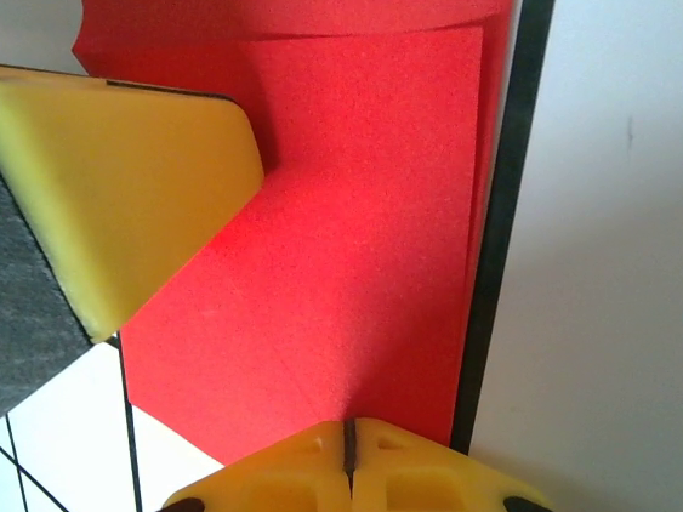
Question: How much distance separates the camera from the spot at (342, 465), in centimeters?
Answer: 7.1cm

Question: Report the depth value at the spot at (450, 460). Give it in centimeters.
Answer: 7.2cm

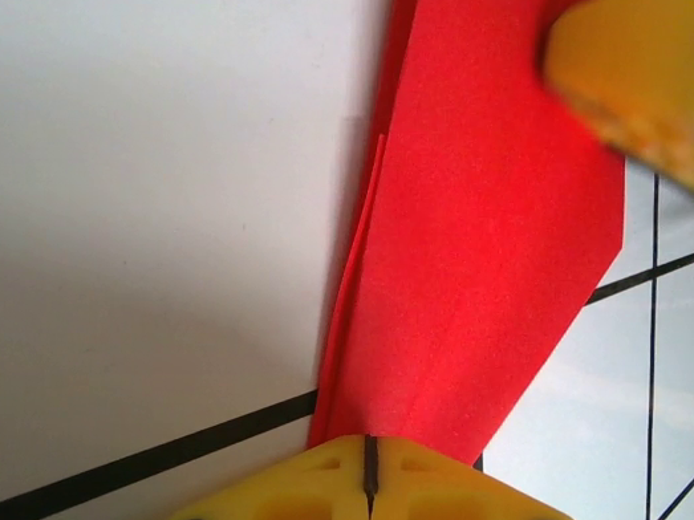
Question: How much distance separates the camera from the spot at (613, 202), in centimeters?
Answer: 15.1cm

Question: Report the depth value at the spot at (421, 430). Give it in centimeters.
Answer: 10.5cm

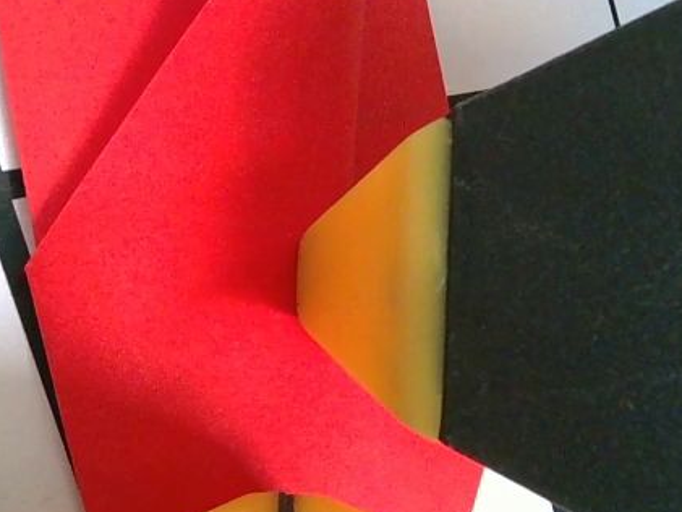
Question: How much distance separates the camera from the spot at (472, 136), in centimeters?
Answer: 7.3cm

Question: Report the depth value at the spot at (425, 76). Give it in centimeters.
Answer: 14.4cm

